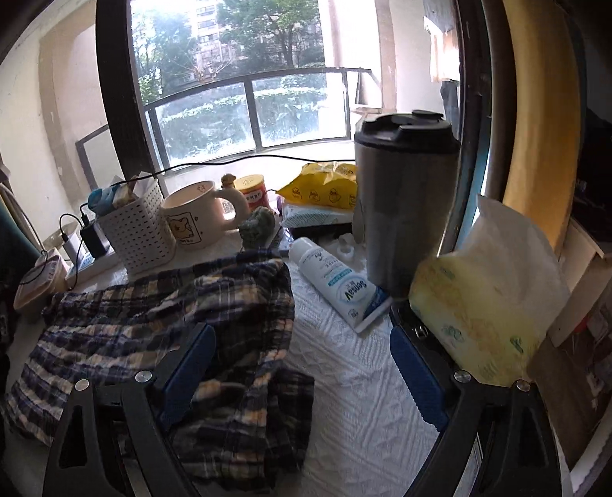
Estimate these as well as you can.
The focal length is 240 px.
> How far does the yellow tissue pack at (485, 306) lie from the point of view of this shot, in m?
It's 0.131 metres away.
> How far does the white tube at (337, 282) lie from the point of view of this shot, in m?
It's 0.228 metres away.
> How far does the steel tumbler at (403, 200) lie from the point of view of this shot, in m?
It's 0.160 metres away.
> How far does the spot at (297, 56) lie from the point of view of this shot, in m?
It's 1.434 metres away.
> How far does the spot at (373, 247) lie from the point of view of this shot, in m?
It's 0.214 metres away.
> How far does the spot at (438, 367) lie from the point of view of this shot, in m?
It's 0.070 metres away.
